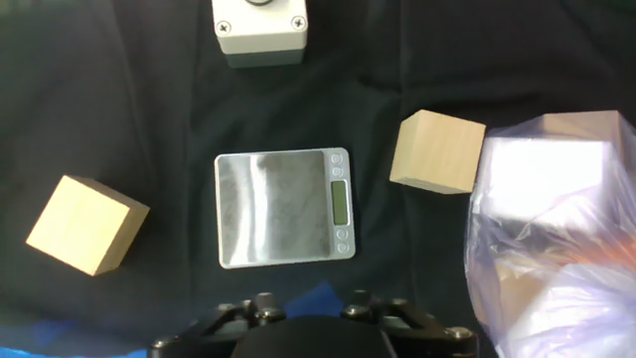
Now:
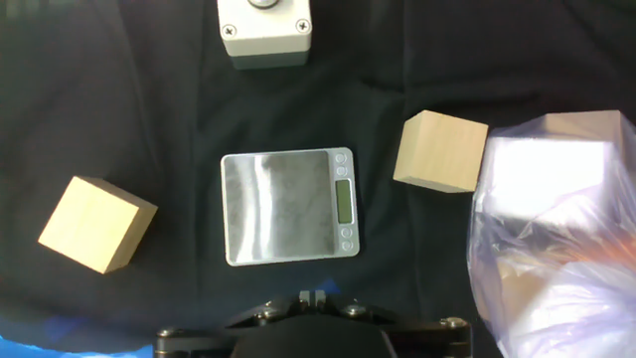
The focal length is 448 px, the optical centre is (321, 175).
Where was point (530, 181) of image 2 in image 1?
[528, 182]
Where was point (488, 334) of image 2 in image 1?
[486, 338]
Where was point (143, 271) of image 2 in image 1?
[135, 274]
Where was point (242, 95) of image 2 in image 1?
[237, 95]
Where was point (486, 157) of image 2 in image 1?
[483, 158]
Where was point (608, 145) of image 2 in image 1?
[607, 145]
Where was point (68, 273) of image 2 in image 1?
[57, 275]
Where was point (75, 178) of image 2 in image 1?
[65, 177]
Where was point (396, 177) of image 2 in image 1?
[392, 178]
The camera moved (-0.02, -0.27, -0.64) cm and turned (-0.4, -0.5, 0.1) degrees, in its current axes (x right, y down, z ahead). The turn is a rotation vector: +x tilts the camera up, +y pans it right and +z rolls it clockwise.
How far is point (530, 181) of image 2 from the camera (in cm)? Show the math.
In image 1: (528, 182)
Lens distortion: small
Without the rotation = (528, 182) rotated by (0.4, 0.5, -0.1) degrees = (533, 179)
Disparity in x = 533 - 530 = 3 px, too small to triangulate
Depth by eye ≈ 37.2 cm
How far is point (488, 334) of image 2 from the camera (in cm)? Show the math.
In image 1: (486, 338)
Lens distortion: small
Without the rotation = (486, 338) rotated by (0.4, 0.5, -0.1) degrees = (490, 335)
Disparity in x = 490 - 488 = 2 px, too small to triangulate
Depth by eye ≈ 43.4 cm
